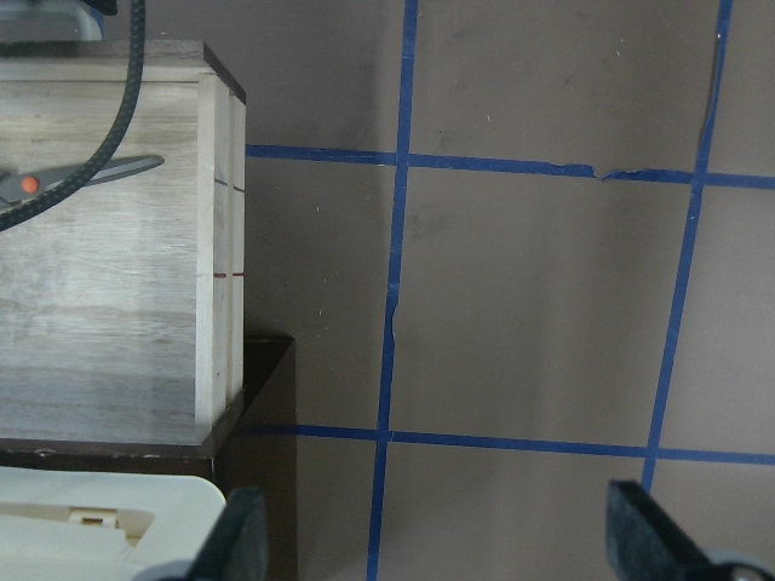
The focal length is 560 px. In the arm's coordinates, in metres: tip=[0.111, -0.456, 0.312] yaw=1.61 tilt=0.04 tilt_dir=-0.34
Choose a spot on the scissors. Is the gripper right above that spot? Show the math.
Scissors: at (17, 187)
Spot straight below the gripper: (412, 309)
Offset right in the picture ≈ -0.246 m
Offset up in the picture ≈ 0.103 m
Picture right, in the arm's axes = (cos(yaw), sin(yaw)) = (cos(1.61), sin(1.61)) = (-0.039, 0.999)
Picture up, in the arm's axes = (-sin(yaw), cos(yaw)) = (-0.999, -0.039)
Move = offset right × picture right + offset up × picture up = -0.246 × (-0.039, 0.999) + 0.103 × (-0.999, -0.039) = (-0.093, -0.250) m
New position = tip + move = (0.111, -0.456) + (-0.093, -0.250) = (0.018, -0.706) m
Length of the move = √((-0.093)² + (-0.250)²) = 0.267 m
Lined up (within 0.02 m)? 0.267 ≥ 0.02, so no
